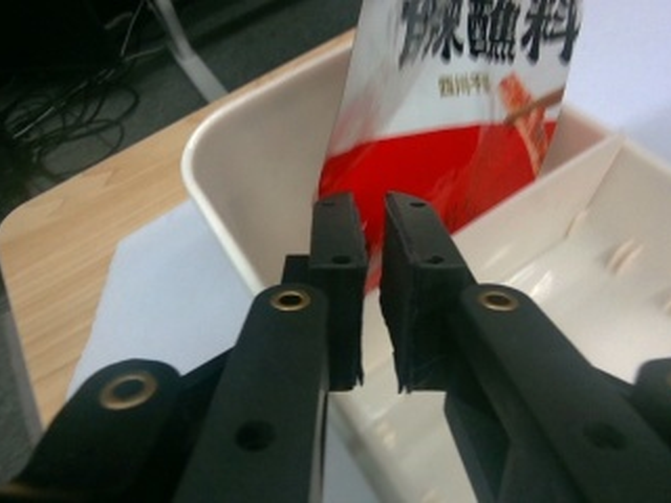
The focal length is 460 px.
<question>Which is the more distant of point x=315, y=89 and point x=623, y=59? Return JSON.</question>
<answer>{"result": "point x=623, y=59"}</answer>
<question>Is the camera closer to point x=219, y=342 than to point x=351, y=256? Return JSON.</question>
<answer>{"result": false}</answer>
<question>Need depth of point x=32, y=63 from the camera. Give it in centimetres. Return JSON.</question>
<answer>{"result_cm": 139.5}</answer>
